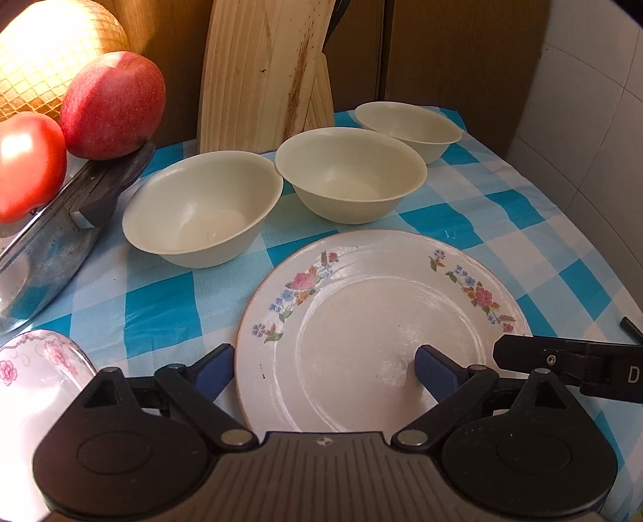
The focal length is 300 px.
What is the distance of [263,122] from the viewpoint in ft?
0.907

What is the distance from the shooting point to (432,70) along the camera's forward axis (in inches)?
14.05

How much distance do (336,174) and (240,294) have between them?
140 mm

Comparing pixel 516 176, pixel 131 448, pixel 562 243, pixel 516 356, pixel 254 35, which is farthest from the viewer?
pixel 516 176

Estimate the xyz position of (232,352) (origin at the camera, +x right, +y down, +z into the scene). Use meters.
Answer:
(-0.046, 0.036, 0.139)

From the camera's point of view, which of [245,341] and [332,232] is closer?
[245,341]

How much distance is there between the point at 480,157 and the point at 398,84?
0.535ft

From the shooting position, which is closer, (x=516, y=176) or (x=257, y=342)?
(x=257, y=342)

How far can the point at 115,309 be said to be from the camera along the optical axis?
177mm

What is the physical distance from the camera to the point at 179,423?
0.061 metres

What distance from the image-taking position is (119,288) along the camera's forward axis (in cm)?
18.8

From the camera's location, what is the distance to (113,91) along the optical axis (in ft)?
0.408

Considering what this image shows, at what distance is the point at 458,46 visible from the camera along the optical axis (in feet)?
1.070

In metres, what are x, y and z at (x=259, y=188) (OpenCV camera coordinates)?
(-0.049, -0.067, 0.211)

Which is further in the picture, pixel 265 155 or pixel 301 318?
pixel 265 155

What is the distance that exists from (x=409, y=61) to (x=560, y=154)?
0.381 metres

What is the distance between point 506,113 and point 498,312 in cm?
54.9

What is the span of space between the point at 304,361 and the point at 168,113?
1.089ft

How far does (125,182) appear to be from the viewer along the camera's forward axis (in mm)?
151

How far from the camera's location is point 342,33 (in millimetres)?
284

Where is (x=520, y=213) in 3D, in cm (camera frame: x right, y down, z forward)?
(20.3, -6.9, 25.8)

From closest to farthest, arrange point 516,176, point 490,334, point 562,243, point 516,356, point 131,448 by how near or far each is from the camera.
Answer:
point 131,448 < point 516,356 < point 490,334 < point 562,243 < point 516,176

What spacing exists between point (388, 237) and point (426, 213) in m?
0.079
